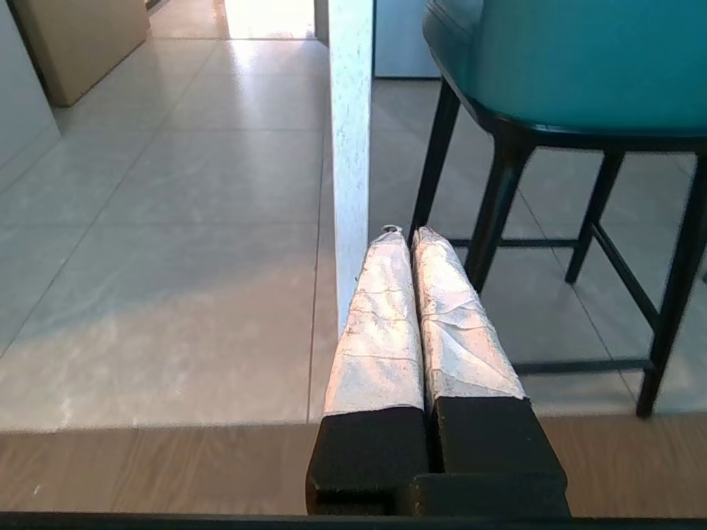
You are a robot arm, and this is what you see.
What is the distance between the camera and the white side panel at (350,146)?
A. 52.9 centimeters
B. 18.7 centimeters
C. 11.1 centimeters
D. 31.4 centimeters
A.
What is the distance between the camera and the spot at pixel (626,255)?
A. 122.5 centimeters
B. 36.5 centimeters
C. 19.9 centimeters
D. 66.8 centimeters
A.
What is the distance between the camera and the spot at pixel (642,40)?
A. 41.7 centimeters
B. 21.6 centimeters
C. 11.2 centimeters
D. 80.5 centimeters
A.
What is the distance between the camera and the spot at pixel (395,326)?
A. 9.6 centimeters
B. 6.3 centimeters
A.
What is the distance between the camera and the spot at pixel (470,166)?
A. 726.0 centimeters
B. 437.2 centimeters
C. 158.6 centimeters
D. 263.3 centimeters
C.
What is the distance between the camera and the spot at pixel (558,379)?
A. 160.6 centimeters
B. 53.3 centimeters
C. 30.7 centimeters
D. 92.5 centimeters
D.
